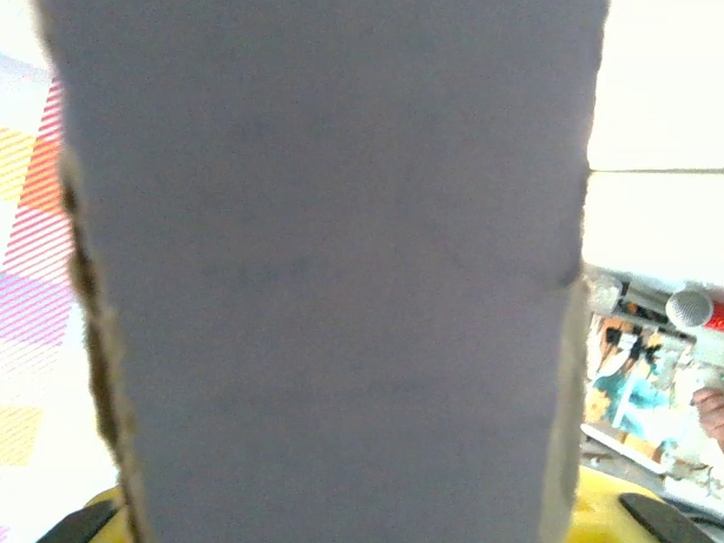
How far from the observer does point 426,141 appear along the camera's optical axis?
4.9cm

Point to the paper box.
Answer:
(330, 284)

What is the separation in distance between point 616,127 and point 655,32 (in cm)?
7.5

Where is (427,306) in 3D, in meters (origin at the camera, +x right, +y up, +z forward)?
(0.007, -0.004, 0.052)

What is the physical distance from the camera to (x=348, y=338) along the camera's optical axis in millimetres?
51

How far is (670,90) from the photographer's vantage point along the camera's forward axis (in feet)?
0.52

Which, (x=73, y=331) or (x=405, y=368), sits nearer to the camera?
(x=405, y=368)

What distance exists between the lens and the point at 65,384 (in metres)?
0.64

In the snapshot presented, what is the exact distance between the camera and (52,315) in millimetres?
611

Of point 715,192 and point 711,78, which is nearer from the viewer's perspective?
point 711,78

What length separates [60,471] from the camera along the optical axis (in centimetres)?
65.4

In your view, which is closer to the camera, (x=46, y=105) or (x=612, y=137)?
(x=612, y=137)

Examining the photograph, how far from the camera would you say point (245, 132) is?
1.83 inches

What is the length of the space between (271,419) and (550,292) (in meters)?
0.03

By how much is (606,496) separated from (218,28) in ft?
0.24

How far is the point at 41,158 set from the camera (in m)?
0.57

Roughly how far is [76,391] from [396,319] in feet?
2.42

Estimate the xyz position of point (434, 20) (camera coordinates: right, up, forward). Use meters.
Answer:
(0.007, 0.025, 0.047)
